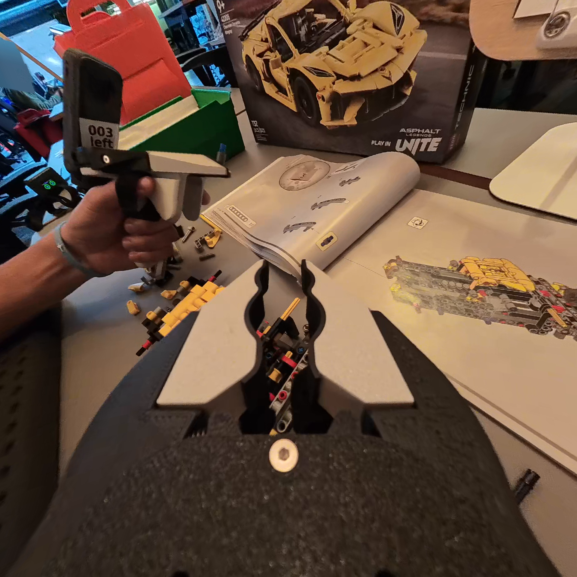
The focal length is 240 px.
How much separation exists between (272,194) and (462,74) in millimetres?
256

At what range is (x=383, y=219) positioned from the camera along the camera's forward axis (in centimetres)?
28.0

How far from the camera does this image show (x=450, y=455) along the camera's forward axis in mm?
53

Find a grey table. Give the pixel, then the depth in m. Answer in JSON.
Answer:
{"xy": [93, 312], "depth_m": 0.334}

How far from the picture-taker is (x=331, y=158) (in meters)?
0.408

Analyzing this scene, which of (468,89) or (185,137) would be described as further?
(185,137)

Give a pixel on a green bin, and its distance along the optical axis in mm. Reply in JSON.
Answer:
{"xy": [187, 125], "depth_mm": 434}

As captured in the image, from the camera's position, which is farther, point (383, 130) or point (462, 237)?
point (383, 130)

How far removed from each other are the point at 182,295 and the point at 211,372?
0.753 ft

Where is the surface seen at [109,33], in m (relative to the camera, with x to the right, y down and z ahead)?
(-0.511, -0.729, 0.691)

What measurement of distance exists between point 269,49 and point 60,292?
44.7cm

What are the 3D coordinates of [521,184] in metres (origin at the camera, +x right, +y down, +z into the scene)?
(0.246, -0.110, 0.256)

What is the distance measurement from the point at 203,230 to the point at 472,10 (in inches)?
14.42

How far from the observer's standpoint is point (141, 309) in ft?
1.020

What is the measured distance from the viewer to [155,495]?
44 millimetres

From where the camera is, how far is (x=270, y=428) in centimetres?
16.2

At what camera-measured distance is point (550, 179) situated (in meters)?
0.249

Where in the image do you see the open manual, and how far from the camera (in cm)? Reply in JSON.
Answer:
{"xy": [312, 203], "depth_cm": 30.6}

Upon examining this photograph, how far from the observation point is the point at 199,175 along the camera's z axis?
0.709ft

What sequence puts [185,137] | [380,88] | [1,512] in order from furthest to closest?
1. [185,137]
2. [380,88]
3. [1,512]
